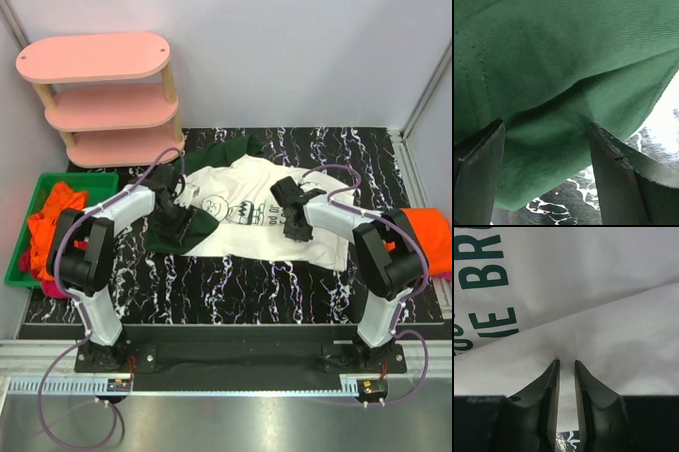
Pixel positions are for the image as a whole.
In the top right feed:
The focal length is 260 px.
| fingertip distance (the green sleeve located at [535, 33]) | 2.5 inches |
